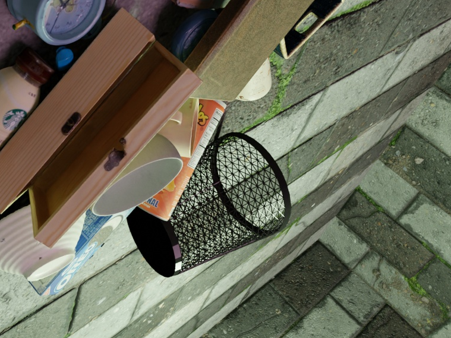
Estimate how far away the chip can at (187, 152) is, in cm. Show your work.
Edges: (206, 99), (145, 211)
Actual span parallel to the image plane: about 20.8 cm
Span in the image = sqrt((206 - 145)^2 + (211 - 99)^2) = 128 px
Focal length: about 550 px
Depth = focal length * actual span / span in the image = 550 * 20.8 / 128 = 89.4 cm
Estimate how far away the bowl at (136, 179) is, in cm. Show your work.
Edges: (169, 140), (99, 216)
Actual span parallel to the image plane: about 13.3 cm
Span in the image = sqrt((169 - 99)^2 + (216 - 140)^2) = 103 px
Depth = focal length * actual span / span in the image = 550 * 13.3 / 103 = 71.0 cm
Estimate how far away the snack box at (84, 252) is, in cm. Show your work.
Edges: (35, 291), (134, 208)
Actual span parallel to the image plane: about 21.6 cm
Span in the image = sqrt((134 - 35)^2 + (291 - 208)^2) = 129 px
Depth = focal length * actual span / span in the image = 550 * 21.6 / 129 = 92.1 cm
